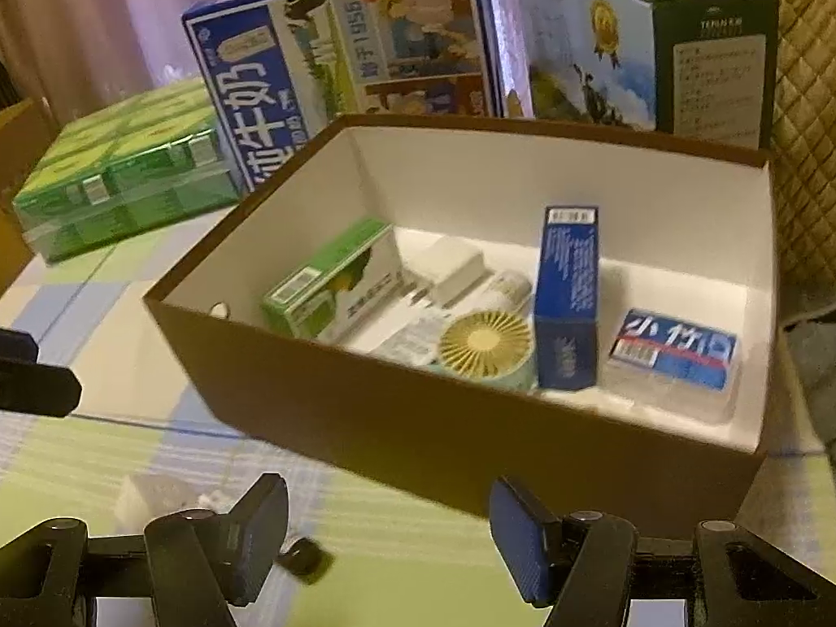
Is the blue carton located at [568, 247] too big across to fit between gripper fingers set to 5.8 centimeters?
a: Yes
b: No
b
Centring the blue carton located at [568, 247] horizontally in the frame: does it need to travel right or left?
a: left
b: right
a
